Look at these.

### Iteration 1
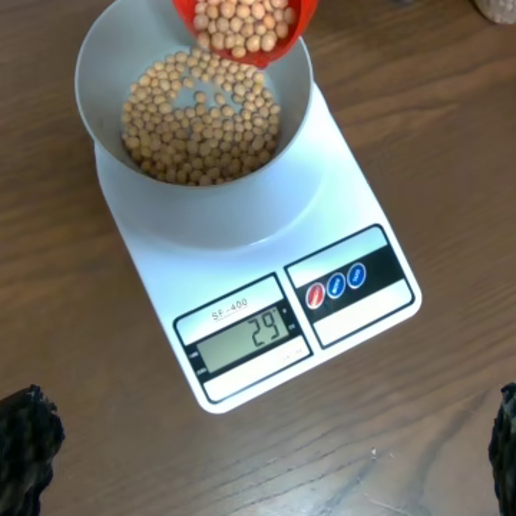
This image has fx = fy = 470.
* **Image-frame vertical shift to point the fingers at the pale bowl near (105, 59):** Up.

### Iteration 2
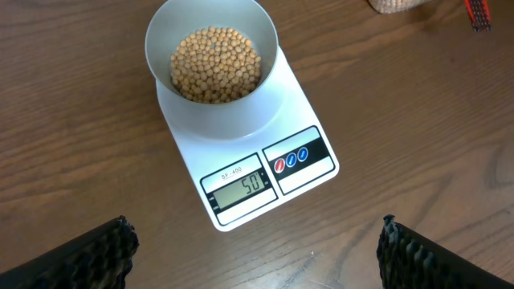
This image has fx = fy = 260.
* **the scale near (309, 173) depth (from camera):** 290 mm.
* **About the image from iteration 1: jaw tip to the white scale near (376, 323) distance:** 204 mm.

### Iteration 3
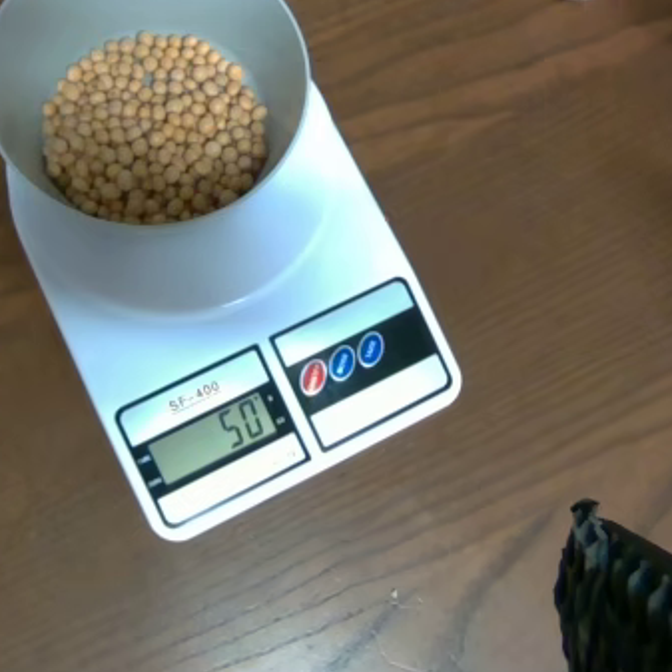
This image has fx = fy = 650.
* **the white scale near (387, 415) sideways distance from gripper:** Right by 56 mm.
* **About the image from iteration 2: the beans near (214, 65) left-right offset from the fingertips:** Left by 45 mm.
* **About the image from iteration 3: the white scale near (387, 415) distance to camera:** 289 mm.
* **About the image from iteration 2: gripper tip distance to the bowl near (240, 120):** 184 mm.
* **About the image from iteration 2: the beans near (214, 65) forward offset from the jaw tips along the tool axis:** 208 mm.
